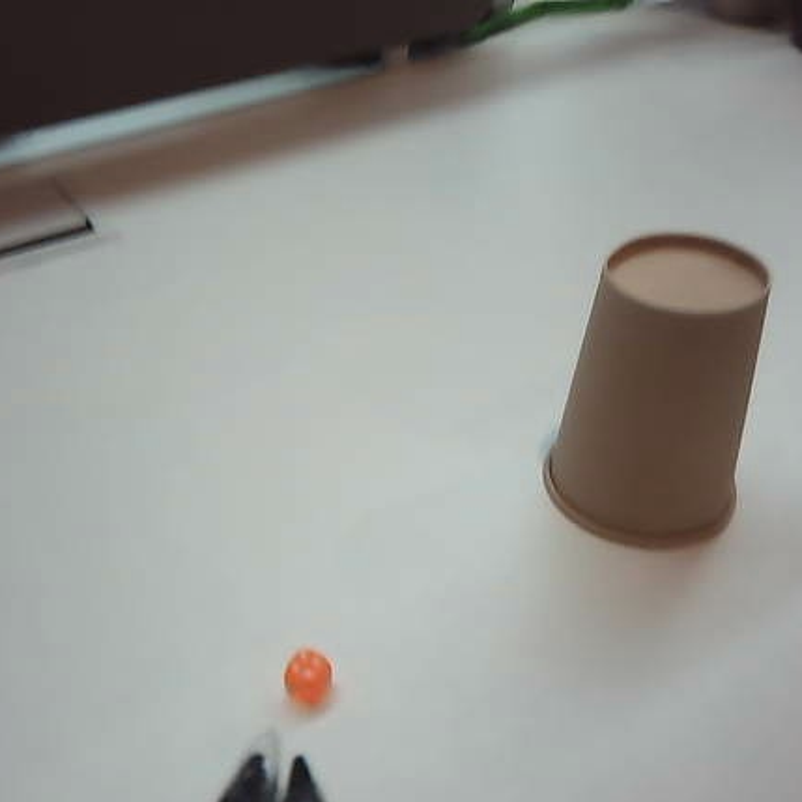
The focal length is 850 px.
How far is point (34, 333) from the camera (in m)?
0.440
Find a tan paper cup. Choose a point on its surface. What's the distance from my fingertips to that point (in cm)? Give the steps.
Where the fingertips would meet: pixel (273, 791), depth ≈ 9.5 cm
Tan paper cup: pixel (645, 453), depth ≈ 29.2 cm
Forward = object depth − fingertip depth = 29.2 − 9.5 = 19.7 cm
Right of the fingertips ≈ 10.9 cm
Down from the fingertips ≈ -3.7 cm
Total distance = √(forward² + right² + down²) = √(19.7² + 10.9² + (-3.7)²) = 22.8 cm
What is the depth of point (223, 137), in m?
0.633
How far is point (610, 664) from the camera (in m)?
0.275
